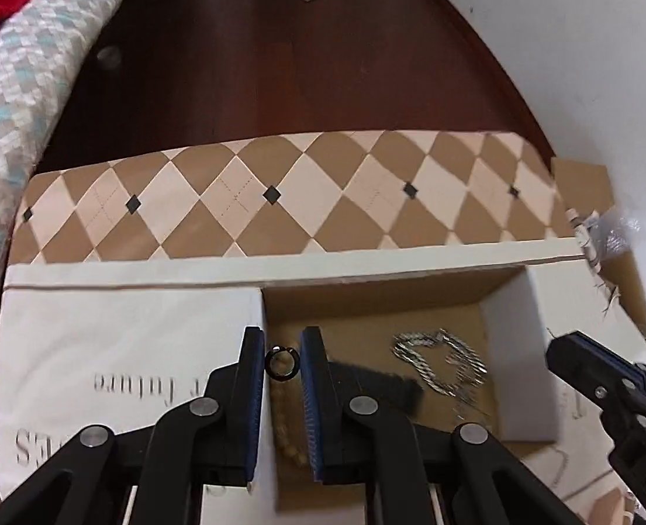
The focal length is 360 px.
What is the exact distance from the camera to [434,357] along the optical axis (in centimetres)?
25.4

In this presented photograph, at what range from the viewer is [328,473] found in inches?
2.58

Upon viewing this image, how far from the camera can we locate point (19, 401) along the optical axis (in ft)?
0.641

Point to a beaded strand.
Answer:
(281, 428)

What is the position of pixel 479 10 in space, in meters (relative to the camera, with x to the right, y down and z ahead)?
(0.661, -0.977, 1.070)

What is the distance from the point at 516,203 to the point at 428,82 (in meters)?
0.937

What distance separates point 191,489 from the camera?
0.169ft

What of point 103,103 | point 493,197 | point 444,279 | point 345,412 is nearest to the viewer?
point 345,412

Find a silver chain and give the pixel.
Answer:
[444, 363]

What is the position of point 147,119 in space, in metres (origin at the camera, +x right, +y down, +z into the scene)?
(-0.494, -0.408, 0.877)

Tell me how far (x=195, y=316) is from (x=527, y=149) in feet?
1.293

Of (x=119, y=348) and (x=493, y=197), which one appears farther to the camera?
(x=493, y=197)

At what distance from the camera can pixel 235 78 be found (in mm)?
971

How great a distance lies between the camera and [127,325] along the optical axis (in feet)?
0.776

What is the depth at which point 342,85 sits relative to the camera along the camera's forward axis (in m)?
1.001

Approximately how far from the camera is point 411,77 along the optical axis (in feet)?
3.489

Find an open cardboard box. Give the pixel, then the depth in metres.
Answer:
[517,361], 0.223 metres

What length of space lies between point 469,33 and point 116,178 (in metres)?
1.480

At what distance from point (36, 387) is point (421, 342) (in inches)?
11.96

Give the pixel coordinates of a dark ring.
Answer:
(281,363)

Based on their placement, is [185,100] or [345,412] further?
[185,100]
